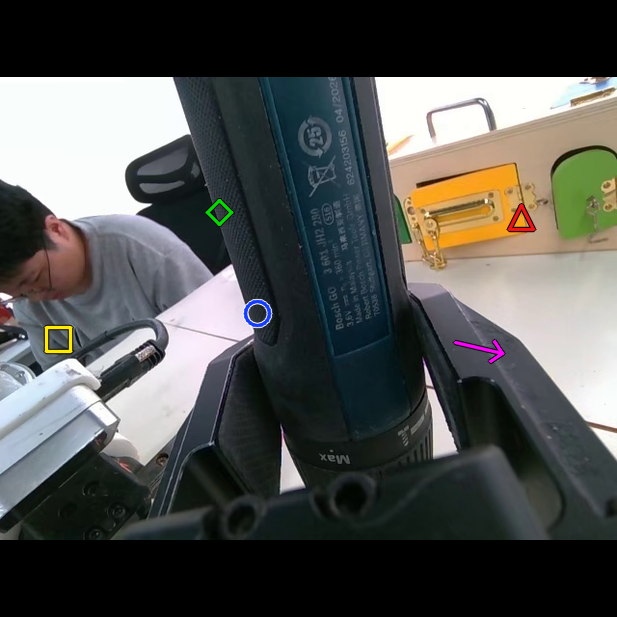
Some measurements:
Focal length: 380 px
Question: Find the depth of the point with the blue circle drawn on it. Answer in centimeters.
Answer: Roughly 7.0 centimeters.

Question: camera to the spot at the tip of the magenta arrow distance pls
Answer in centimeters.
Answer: Roughly 6.1 centimeters.

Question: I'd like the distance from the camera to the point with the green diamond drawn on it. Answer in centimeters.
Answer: Roughly 6.5 centimeters.

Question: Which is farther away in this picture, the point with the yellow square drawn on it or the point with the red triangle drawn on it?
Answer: The point with the yellow square drawn on it.

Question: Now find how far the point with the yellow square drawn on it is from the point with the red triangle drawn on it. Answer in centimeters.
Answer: Roughly 101.3 centimeters.

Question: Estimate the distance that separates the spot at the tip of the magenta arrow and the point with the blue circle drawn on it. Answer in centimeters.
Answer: Roughly 4.2 centimeters.

